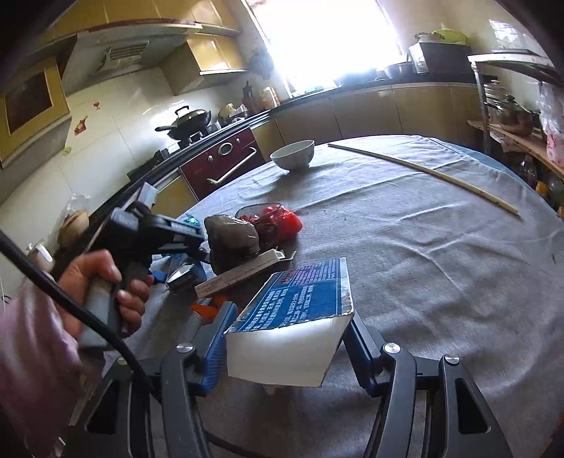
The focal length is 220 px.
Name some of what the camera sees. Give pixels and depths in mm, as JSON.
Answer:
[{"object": "white bowl", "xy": [293, 155], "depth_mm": 460}, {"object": "flat white box", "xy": [243, 275], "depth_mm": 229}, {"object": "oven", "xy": [222, 166], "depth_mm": 898}, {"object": "long thin stick", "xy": [431, 172], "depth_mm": 294}, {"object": "red wrapper", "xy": [279, 222], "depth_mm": 276}]

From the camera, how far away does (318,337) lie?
0.289 feet

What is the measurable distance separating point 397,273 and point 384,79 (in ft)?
4.81

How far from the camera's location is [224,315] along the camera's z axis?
0.341 ft

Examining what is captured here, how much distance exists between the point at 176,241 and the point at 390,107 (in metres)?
1.43

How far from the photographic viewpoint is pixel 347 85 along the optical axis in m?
1.08

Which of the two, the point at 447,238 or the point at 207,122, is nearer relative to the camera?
the point at 447,238

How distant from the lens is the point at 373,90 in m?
1.00

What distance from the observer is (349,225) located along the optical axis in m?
0.28

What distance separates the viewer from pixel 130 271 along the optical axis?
0.591 feet

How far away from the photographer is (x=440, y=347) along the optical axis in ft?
0.40

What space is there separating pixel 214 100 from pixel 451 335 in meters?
2.14

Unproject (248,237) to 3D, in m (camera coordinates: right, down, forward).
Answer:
(-0.035, -0.011, 0.200)

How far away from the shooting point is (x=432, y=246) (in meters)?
0.20

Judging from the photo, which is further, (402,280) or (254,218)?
(254,218)

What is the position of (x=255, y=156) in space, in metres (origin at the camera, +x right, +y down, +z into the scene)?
(-0.168, -0.510, 1.112)

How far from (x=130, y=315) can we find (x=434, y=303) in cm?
26.8

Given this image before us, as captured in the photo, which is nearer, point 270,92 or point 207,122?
point 207,122
